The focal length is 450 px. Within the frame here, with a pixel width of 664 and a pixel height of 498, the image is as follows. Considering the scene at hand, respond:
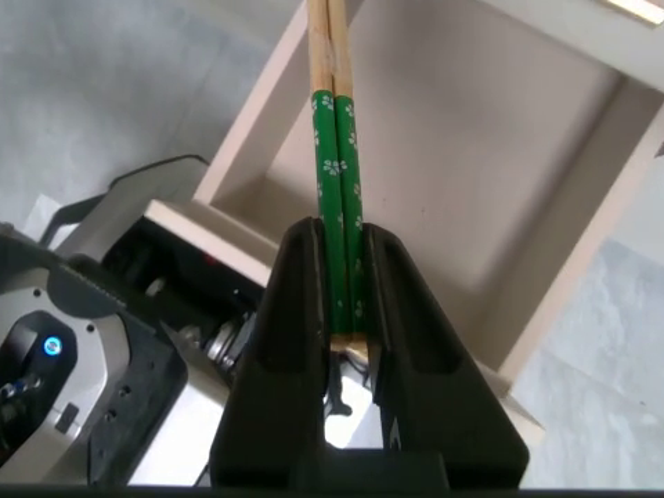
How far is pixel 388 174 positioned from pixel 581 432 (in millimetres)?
743

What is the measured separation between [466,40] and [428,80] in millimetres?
69

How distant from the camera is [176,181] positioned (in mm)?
687

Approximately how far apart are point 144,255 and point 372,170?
41.5 cm

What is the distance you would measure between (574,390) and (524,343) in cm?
63.5

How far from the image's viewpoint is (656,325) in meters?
0.92

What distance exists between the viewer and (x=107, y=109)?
3.251 feet

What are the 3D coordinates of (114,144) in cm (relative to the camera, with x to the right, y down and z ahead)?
(-49.4, -23.7, 99.5)

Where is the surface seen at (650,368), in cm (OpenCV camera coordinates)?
(62.9, 23.7, 92.6)

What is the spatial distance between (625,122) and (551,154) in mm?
96

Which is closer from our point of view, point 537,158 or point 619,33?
point 619,33

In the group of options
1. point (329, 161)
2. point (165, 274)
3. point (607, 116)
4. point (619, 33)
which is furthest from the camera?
point (165, 274)

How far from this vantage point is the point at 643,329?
92.1cm

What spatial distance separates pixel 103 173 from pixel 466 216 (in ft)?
2.70

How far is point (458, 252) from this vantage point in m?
0.57

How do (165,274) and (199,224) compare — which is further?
(165,274)

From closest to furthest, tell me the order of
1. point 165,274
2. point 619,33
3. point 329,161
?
point 329,161 → point 619,33 → point 165,274

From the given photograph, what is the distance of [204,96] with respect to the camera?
97.4 cm

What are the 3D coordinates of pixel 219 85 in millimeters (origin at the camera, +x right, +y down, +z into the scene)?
(-247, -357, 970)

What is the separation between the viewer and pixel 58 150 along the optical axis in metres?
1.01

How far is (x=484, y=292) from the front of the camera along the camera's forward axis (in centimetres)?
56.8

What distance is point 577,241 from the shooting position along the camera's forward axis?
43.1cm
